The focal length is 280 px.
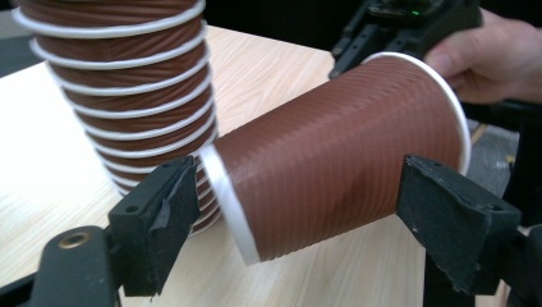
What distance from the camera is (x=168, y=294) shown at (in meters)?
0.21

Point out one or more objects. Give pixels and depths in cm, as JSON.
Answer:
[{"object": "cup", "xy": [332, 159], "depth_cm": 12.6}]

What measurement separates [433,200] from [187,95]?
13.3 centimetres

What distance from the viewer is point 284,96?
0.41 m

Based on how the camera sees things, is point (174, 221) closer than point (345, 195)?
Yes

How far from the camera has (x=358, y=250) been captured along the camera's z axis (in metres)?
0.24

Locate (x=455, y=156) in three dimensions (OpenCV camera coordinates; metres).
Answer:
(0.091, 0.001, 0.136)

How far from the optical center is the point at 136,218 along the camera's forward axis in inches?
2.53

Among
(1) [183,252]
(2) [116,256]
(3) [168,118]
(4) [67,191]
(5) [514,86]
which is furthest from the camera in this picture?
(4) [67,191]

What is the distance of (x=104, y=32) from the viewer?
0.391ft

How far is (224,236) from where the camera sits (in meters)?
0.24

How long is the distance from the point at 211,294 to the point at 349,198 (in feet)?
0.47

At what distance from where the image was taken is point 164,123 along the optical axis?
0.527ft

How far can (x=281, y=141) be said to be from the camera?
0.425ft

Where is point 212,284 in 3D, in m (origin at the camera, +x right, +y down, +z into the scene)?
(-0.045, 0.101, 0.214)

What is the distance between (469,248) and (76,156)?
1.168 feet

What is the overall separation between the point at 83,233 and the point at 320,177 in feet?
0.30

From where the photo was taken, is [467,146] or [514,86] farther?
[514,86]
